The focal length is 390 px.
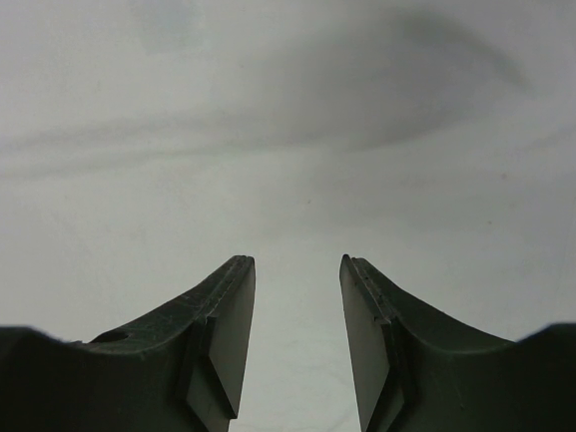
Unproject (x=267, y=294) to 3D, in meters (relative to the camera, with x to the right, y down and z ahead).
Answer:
(-0.013, 0.050, 0.250)

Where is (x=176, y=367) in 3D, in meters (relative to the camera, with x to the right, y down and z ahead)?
(-0.018, 0.024, 0.064)

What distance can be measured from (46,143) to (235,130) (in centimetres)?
10.0

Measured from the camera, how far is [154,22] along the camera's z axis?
17.2 cm

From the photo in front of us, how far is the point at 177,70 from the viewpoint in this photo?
0.18 metres

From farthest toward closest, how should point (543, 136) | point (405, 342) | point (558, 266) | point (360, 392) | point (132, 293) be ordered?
point (132, 293)
point (558, 266)
point (543, 136)
point (360, 392)
point (405, 342)

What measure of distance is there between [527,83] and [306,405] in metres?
0.26

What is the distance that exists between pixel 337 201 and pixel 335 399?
173 millimetres

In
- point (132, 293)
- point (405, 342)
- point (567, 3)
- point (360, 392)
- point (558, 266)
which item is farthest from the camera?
point (132, 293)

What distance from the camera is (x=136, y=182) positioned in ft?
0.70

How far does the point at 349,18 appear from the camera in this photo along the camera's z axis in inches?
6.55

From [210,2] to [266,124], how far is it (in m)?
0.06

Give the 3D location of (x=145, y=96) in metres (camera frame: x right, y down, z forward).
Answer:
(-0.069, -0.058, 0.190)

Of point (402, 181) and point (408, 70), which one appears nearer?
point (408, 70)

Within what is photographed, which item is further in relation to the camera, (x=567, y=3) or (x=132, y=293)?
(x=132, y=293)

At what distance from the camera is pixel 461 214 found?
0.697ft

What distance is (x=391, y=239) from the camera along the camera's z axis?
22.4 centimetres

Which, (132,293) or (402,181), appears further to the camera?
(132,293)

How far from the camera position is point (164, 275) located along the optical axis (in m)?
0.25

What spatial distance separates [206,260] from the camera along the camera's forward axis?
0.785 ft

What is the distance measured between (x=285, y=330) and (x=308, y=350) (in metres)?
0.03

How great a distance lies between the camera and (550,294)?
0.24 m

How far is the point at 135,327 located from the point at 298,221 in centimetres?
14.7
